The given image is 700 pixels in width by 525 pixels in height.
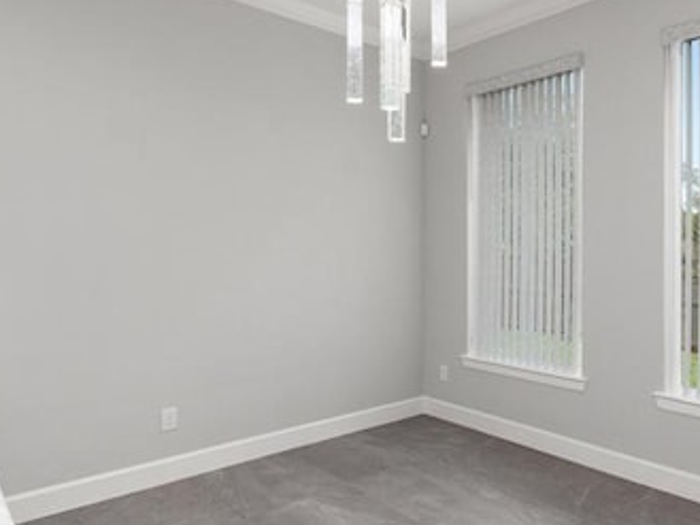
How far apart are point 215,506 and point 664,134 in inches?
115

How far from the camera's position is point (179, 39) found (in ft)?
11.7

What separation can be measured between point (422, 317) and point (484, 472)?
1.45m

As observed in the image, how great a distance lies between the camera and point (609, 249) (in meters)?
3.23

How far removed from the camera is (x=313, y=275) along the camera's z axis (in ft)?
13.4

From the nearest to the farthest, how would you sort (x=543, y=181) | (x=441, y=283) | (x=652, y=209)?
1. (x=652, y=209)
2. (x=543, y=181)
3. (x=441, y=283)

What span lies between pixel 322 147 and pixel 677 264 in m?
2.31

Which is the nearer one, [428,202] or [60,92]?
[60,92]

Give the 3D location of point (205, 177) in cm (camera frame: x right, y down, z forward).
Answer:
(-77, -48, 366)

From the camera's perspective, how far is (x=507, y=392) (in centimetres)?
393

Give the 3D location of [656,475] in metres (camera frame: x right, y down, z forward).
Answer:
(1.60, 1.12, 3.01)

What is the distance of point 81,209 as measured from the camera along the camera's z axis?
10.9 feet

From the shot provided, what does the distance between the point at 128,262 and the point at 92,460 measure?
99cm

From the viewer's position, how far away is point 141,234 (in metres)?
3.50

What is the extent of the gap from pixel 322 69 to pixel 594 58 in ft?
5.67

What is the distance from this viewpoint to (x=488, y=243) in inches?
162

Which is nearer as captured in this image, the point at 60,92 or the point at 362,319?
the point at 60,92

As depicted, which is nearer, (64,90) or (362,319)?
(64,90)

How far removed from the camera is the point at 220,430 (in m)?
3.78

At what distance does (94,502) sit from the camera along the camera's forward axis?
3.38 m

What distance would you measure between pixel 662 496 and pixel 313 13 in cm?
344

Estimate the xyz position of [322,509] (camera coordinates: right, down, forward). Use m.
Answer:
(-0.10, 1.19, 3.12)

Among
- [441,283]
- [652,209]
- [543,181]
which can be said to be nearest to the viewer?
[652,209]
